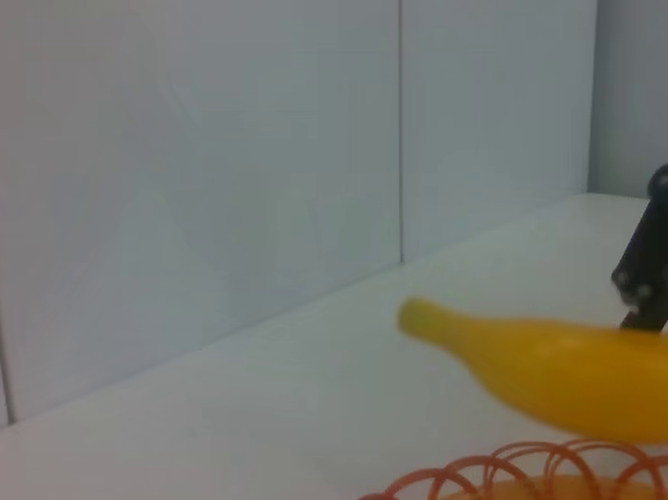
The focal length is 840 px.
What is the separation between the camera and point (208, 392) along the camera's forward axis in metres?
0.55

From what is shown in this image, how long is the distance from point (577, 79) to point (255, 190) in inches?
20.13

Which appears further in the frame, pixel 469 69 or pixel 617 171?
pixel 617 171

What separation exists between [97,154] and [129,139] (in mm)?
25

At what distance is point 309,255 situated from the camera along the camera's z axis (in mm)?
688

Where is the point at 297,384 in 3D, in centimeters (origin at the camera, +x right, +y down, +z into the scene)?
(-2.4, 8.9, 55.6)

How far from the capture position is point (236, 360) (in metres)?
0.59

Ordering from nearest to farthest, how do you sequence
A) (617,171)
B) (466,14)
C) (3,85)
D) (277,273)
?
1. (3,85)
2. (277,273)
3. (466,14)
4. (617,171)

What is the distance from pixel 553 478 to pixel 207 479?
0.594 ft

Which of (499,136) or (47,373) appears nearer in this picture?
(47,373)

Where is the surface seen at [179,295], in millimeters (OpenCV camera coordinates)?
(-109, 32, 590)

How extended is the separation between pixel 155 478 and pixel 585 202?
0.69 meters

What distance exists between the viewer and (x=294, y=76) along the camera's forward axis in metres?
0.64

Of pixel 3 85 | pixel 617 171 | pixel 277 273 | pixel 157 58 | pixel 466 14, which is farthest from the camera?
pixel 617 171

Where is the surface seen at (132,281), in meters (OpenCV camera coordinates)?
(-0.135, 0.021, 0.558)

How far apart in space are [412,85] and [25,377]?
1.376ft

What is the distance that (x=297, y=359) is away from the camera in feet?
1.95

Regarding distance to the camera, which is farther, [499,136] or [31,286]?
[499,136]

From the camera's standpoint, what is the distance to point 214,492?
43.7cm

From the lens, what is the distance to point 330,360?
1.938 ft

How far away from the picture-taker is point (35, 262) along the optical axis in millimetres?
502

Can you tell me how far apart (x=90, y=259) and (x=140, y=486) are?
0.513 feet

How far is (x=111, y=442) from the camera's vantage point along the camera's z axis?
0.49 m
